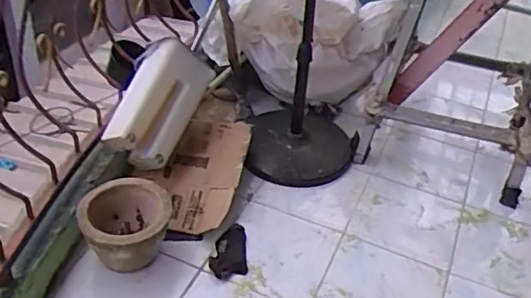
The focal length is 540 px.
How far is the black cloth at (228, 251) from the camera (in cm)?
148.5
